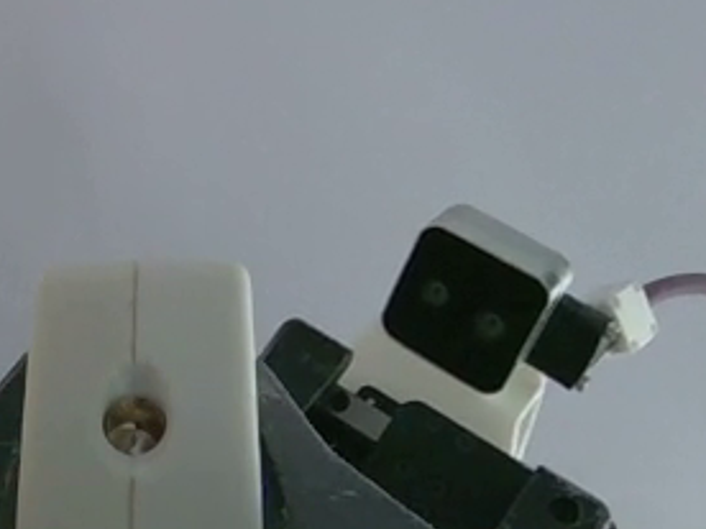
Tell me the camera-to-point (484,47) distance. Around 80.4 cm
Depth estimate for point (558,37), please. Around 81.0 cm
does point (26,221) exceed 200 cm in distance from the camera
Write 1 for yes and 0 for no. 0
